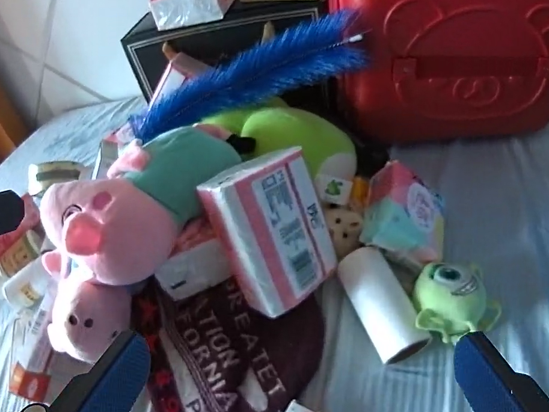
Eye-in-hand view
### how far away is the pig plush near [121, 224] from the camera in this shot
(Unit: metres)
0.241m

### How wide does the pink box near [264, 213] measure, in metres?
0.079m

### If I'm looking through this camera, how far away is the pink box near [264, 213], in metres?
0.256m

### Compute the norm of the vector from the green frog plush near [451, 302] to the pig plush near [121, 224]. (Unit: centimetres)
24.3cm

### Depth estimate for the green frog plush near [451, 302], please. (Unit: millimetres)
252mm

